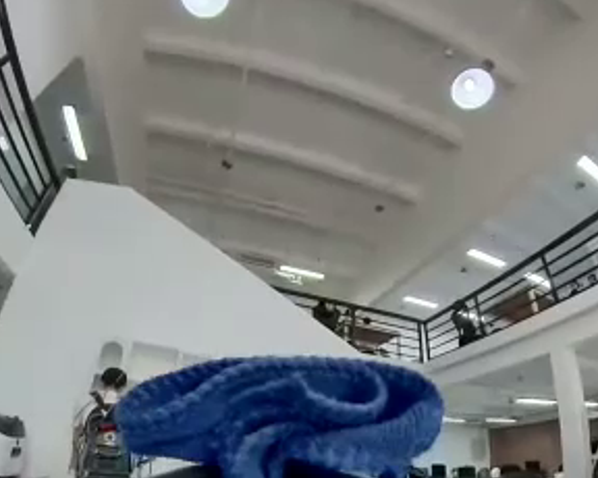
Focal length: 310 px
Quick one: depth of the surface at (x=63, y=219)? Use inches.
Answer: ~109.8 inches
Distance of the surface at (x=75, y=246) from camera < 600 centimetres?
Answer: yep
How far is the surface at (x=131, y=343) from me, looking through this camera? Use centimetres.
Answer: ~220.1 centimetres
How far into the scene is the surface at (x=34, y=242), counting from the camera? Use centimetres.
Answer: ~252.7 centimetres
